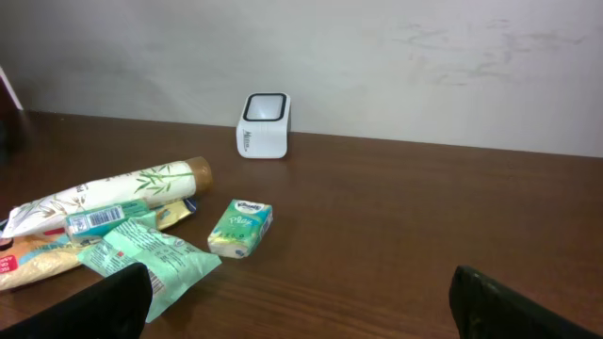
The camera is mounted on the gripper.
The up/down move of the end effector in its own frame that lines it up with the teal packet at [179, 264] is 5.3in down.
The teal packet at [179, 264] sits 9.2in from the gripper's fingertips.
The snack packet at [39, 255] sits 13.4in from the gripper's fingertips.
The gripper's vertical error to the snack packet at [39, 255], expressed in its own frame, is 5.4in down.
